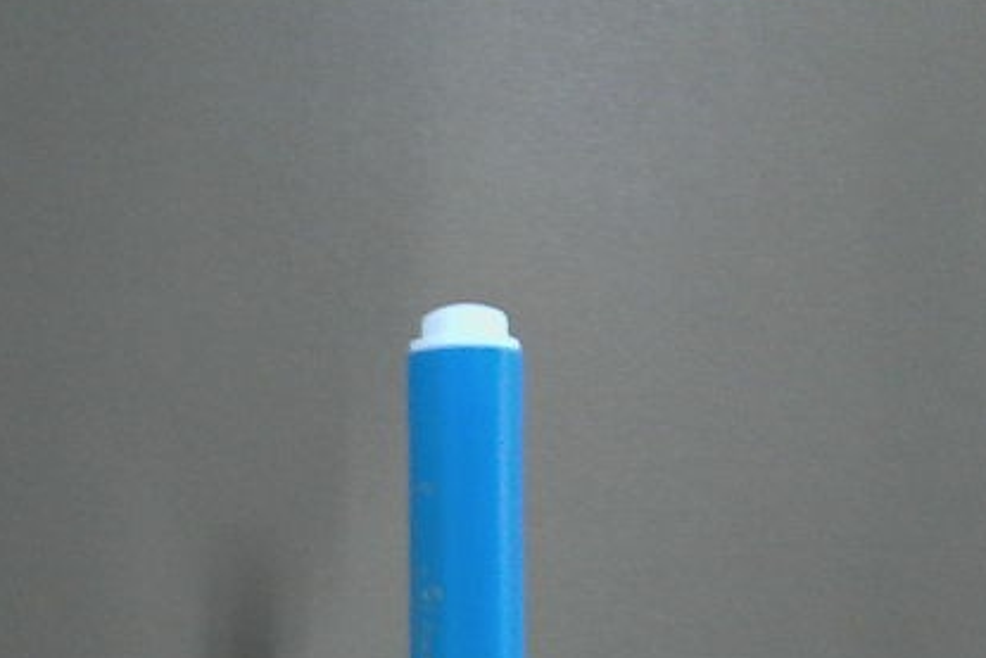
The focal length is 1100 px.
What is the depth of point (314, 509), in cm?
24.6
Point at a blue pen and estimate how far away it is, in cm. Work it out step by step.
Location: (462, 364)
Opposite edges: (412, 650), (522, 649)
Apparent size = sqrt((522 - 412)^2 + (650 - 649)^2) = 110 px
Real size ≈ 1.4 cm
Distance = focal length * real size / apparent size = 1100 * 1.4 / 110 = 14.0 cm
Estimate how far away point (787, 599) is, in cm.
25.6
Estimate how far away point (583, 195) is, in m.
0.256
